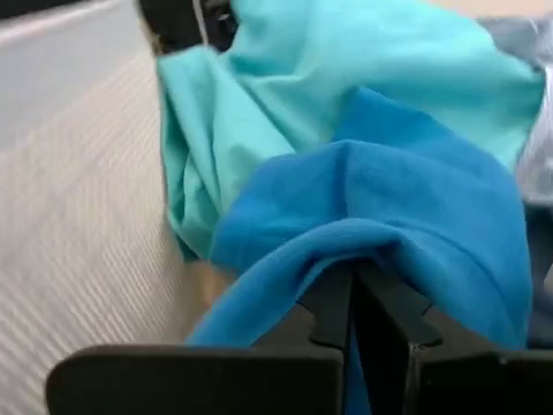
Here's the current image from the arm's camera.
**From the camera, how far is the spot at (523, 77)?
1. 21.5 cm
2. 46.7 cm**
1.

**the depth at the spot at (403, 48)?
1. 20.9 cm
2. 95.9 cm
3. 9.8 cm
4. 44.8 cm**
1.

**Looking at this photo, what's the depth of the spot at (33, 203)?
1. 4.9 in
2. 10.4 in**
1.

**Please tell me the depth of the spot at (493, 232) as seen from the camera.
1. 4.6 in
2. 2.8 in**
1.

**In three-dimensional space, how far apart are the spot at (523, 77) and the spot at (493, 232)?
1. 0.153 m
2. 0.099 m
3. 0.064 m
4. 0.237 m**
1.

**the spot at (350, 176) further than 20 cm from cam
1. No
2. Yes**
1.

